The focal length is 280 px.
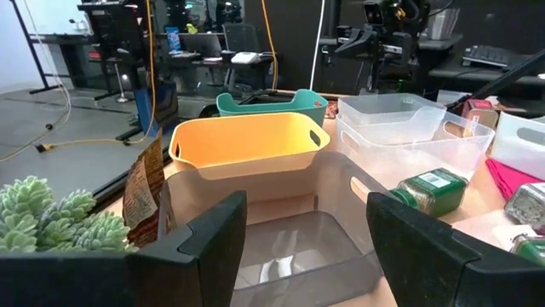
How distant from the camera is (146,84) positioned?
2694 millimetres

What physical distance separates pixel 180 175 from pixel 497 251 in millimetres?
260

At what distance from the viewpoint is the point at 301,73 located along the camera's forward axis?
2906 mm

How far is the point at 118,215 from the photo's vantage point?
34.8cm

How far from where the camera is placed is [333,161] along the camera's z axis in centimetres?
31.4

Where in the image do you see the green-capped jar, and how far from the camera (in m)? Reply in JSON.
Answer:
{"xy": [430, 189], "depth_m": 0.322}

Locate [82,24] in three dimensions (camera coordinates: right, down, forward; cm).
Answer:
(-263.4, -180.2, 372.1)

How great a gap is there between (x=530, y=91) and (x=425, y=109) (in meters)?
0.594

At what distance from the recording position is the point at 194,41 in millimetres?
2324

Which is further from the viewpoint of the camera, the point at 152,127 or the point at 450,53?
the point at 152,127

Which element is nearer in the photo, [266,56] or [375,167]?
[375,167]

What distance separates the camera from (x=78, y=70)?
417.8 centimetres

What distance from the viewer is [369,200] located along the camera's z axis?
10.3 centimetres

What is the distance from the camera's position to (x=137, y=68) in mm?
2585

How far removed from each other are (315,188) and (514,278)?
28.6 centimetres

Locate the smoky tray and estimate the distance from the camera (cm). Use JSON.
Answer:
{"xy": [297, 255], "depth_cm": 28.8}

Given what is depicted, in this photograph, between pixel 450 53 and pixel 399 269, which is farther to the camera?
pixel 450 53

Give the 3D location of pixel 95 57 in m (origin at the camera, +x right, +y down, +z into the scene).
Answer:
(-1.583, -0.871, 2.409)

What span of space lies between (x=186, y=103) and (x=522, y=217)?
3.868 m
